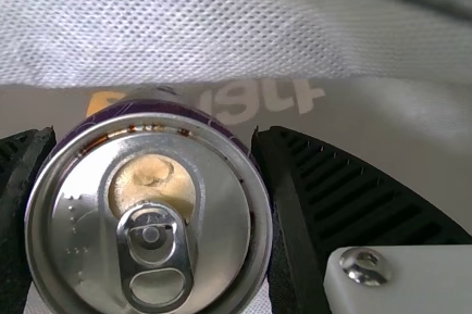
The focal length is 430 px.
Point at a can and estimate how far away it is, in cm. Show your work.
Pixel: (148, 216)
Opposite edges: (47, 159), (253, 296)
Size in pixels = sqrt((253 - 47)^2 + (296 - 159)^2) = 247 px
Physical size: about 5.5 cm
Distance = focal length * physical size / size in pixels = 430 * 5.5 / 247 = 9.6 cm
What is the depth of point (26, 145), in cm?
10.8
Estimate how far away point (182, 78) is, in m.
0.092
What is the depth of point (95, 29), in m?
0.086
